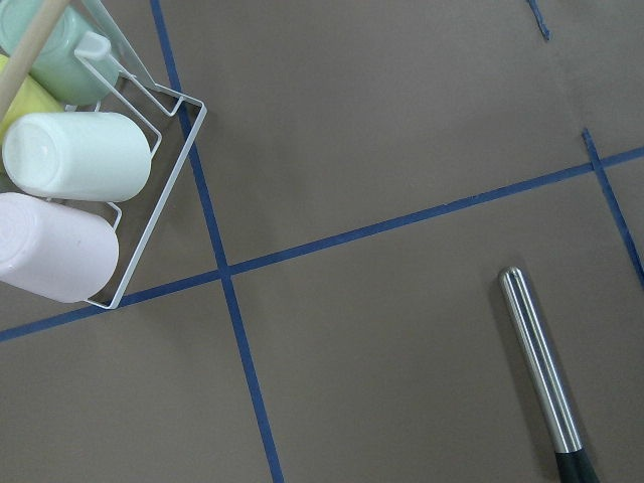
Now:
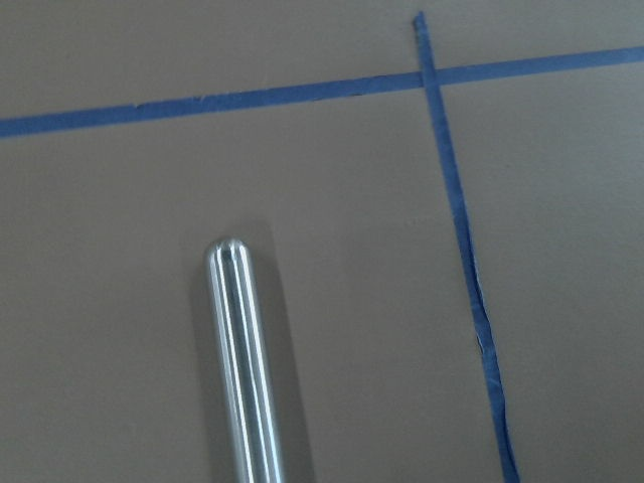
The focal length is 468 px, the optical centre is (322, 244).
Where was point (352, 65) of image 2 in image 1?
[552, 165]
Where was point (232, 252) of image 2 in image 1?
[514, 274]
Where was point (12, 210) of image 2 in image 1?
[397, 265]
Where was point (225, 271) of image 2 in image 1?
[513, 284]
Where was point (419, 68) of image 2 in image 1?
[589, 160]
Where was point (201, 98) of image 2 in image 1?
[477, 195]
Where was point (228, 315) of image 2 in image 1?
[516, 306]
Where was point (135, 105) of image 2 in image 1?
[445, 204]
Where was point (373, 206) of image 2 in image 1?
[578, 241]
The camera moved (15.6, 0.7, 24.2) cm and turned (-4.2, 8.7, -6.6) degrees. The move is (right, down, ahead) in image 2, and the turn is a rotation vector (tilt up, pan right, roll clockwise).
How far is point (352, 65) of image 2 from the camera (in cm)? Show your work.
Same point in image 1: (552, 165)
Lens distortion: small
Without the rotation = (552, 165) rotated by (4.2, -8.7, 6.6) degrees = (481, 157)
Parallax in x = 481 - 352 = 129 px
Pixels from centre = 481 - 322 = 159 px
Depth = (focal length × move right - pixels from centre × move ahead) / parallax = (468 × 15.6 - 159 × 24.2) / 129 = (7300.8 - 3847.8) / 129 = 3453 / 129 = 26.8 cm
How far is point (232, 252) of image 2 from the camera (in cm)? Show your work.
Same point in image 1: (514, 274)
Lens distortion: small
Without the rotation = (514, 274) rotated by (4.2, -8.7, 6.6) degrees = (432, 256)
Parallax in x = 432 - 232 = 200 px
Pixels from centre = 432 - 322 = 110 px
Depth = (focal length × move right - pixels from centre × move ahead) / parallax = (468 × 15.6 - 110 × 24.2) / 200 = (7300.8 - 2662) / 200 = 4638.8 / 200 = 23.2 cm
